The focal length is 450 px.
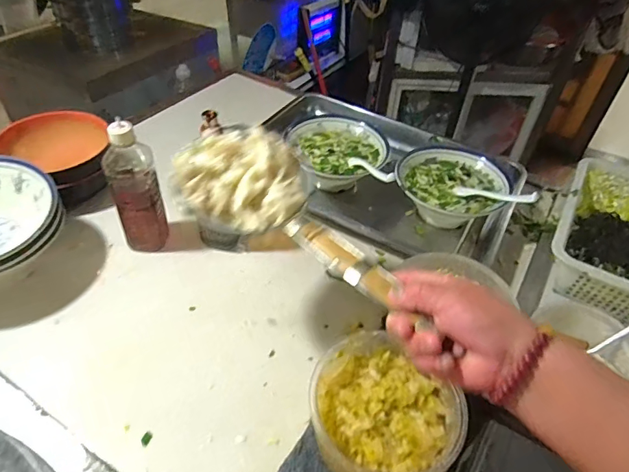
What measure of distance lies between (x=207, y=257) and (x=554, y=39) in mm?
2359

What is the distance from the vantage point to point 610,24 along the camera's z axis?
6.878ft

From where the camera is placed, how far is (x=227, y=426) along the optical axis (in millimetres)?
534

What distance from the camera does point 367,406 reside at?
48.6cm

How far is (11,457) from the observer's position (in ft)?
1.644

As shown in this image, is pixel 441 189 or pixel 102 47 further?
pixel 102 47

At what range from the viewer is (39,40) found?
1.790 metres

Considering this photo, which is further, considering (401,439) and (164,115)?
(164,115)

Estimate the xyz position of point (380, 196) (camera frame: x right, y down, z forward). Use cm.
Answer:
(12.4, -7.4, 83.9)

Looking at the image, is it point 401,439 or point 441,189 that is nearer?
point 401,439

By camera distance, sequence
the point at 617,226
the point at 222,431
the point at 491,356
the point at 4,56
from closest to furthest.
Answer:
the point at 491,356 → the point at 222,431 → the point at 617,226 → the point at 4,56

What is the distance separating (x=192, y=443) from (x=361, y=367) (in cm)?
21.4

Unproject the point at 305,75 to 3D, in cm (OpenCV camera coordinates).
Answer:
(-4.1, -70.6, 197.7)

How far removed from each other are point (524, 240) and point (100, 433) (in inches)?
28.67

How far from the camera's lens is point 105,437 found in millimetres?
515

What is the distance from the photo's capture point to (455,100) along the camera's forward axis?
2286 mm

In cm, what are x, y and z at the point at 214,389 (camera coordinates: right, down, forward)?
(-12.7, 19.5, 56.9)

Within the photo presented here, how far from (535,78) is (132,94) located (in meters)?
2.005

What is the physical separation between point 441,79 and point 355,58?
1.481ft

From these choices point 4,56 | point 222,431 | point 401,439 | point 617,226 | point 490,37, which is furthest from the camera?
point 490,37

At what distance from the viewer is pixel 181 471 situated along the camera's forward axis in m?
0.494

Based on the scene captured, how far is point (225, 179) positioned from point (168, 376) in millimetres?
276

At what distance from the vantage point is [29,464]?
490 mm
